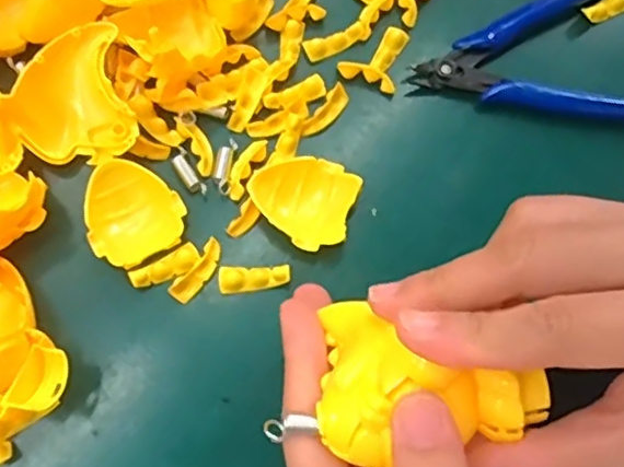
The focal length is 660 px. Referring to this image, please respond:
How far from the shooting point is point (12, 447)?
0.254 meters

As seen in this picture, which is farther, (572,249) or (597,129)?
(597,129)

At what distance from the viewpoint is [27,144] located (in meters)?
0.280

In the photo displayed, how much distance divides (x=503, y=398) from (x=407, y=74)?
17.1cm

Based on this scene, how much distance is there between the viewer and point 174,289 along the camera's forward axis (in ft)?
0.896

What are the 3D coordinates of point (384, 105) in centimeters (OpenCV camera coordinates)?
(3.4, -6.0, 31.0)

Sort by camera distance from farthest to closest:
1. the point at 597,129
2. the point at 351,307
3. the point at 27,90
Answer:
the point at 597,129 → the point at 27,90 → the point at 351,307

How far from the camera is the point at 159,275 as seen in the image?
0.906 feet

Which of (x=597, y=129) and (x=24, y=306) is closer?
(x=24, y=306)

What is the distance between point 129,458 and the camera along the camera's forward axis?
25.7cm

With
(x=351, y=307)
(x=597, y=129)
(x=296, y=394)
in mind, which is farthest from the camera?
(x=597, y=129)

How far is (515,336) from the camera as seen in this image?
0.575ft

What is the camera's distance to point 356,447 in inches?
7.70

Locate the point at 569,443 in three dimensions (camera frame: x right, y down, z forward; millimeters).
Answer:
(74, 60, 194)

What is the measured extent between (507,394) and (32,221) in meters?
0.192

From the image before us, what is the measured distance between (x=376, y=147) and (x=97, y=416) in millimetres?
163

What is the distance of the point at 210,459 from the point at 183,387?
1.16 inches

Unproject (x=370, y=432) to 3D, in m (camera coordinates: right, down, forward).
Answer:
(0.016, 0.056, 0.190)

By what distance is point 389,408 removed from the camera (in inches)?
7.37

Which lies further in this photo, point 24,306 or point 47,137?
point 47,137

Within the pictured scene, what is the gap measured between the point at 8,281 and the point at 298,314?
118 millimetres

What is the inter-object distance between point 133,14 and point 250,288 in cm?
13.6

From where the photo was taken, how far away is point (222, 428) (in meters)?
0.265
